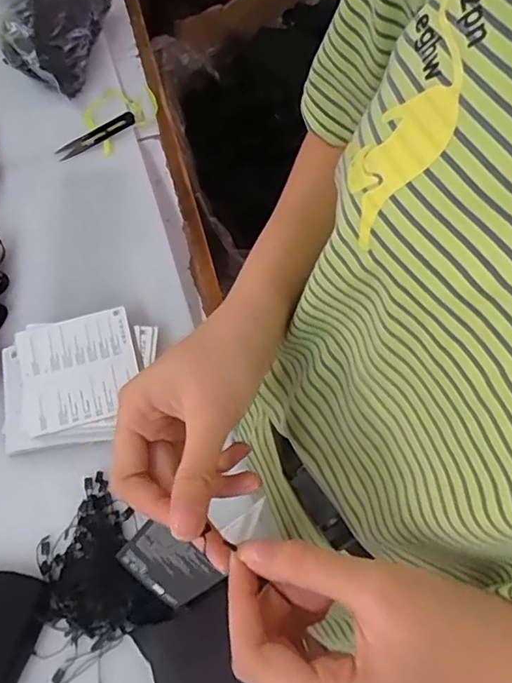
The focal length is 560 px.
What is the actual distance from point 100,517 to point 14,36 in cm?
52.6

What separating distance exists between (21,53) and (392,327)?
0.574 meters

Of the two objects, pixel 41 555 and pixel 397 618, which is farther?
pixel 41 555

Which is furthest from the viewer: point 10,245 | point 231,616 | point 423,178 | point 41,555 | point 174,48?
point 174,48

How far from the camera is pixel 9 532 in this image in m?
0.506

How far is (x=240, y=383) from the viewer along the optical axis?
288 mm

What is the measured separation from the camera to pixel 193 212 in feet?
2.015

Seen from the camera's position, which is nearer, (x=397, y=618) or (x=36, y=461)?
(x=397, y=618)

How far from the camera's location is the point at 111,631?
48.0 cm

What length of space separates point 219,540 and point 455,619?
9.9 cm

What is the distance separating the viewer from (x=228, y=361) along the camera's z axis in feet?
0.938

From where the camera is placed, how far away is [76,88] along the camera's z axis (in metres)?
0.636

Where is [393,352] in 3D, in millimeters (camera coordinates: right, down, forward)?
(61, 4, 261)

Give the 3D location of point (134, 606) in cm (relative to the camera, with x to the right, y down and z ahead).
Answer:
(-9.9, 20.9, 47.0)

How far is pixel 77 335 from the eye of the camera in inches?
20.49

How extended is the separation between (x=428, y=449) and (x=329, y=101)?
0.225 metres

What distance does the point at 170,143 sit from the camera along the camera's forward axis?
632 mm

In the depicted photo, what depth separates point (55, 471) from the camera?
523mm

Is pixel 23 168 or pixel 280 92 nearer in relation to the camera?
pixel 23 168

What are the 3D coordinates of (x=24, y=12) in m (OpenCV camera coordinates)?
(-0.271, -0.386, 0.587)

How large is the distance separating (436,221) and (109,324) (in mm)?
378

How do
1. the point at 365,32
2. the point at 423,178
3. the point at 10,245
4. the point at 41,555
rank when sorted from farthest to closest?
the point at 10,245, the point at 41,555, the point at 365,32, the point at 423,178

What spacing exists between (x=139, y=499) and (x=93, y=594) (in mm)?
256
